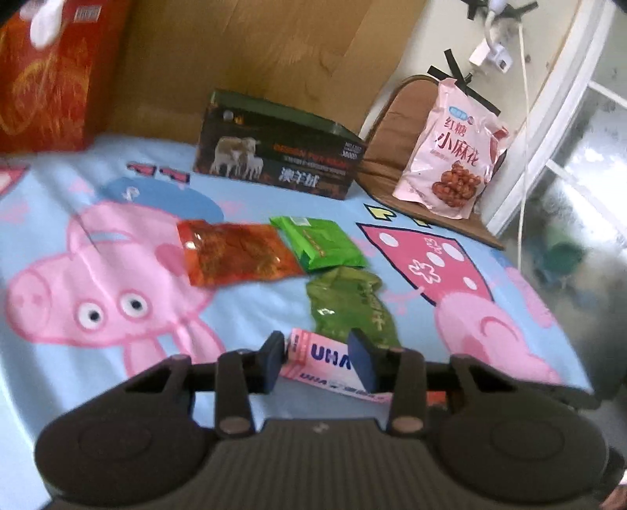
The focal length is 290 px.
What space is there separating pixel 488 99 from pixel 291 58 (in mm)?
417

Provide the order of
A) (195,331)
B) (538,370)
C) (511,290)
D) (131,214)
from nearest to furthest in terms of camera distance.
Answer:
(195,331), (131,214), (538,370), (511,290)

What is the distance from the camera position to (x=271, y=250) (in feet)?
0.738

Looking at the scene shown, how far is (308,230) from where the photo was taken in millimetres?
244

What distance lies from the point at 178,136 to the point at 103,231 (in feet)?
0.811

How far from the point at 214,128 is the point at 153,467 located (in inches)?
11.74

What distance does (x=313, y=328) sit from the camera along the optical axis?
19.1 cm

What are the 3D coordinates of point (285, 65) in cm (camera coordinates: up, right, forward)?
(29.1, -4.9, 34.2)

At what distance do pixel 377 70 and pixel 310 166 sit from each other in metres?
0.217

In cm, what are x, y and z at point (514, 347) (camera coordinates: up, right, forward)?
(-8.9, 22.3, 27.3)

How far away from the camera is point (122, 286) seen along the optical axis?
15.0 cm

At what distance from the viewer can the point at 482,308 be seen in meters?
0.303

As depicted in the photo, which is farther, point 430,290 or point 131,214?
point 430,290

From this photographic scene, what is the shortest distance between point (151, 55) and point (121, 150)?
0.151 m

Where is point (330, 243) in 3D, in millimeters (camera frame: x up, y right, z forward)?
(21, 8, 240)

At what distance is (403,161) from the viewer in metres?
0.499

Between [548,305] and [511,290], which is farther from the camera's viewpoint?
[548,305]

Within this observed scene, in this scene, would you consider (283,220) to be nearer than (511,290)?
Yes

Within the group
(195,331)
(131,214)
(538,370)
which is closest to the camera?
(195,331)

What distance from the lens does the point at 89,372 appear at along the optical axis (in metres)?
0.106

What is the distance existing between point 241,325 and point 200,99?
34.7 centimetres

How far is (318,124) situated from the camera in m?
0.394

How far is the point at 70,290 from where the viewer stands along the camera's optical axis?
12.9 centimetres
